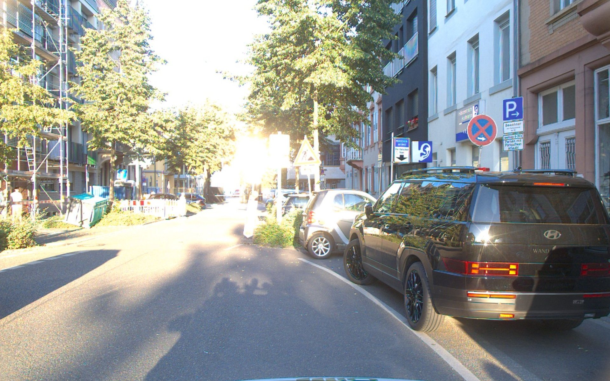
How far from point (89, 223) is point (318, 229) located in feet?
49.1

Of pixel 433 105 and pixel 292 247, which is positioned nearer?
pixel 292 247

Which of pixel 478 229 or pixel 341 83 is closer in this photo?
pixel 478 229

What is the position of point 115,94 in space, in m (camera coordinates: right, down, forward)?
(-8.93, -4.08, 23.60)

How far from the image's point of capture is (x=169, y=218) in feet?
98.5

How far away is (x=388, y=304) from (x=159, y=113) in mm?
21702

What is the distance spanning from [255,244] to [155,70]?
45.9 feet

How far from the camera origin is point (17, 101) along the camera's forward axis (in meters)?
14.5

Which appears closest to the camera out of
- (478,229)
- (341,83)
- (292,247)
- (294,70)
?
(478,229)

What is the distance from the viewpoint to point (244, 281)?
8.53 meters

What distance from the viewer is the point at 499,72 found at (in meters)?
15.5

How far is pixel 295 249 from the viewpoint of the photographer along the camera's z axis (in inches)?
543

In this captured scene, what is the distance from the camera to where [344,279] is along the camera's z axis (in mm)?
8839

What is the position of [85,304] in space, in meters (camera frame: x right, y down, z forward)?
(-2.96, 1.49, 6.79)

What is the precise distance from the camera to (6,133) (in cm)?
1589

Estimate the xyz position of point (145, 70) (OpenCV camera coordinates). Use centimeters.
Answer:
(-760, -513, 2367)

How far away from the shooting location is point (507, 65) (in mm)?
15503

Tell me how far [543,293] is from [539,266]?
0.28m

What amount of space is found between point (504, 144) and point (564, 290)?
5994mm

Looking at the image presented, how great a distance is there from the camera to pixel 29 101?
15731 mm

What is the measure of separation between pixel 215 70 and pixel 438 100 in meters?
9.18

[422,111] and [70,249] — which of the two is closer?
[70,249]

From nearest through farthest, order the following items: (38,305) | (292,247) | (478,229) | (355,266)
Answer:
1. (478,229)
2. (38,305)
3. (355,266)
4. (292,247)
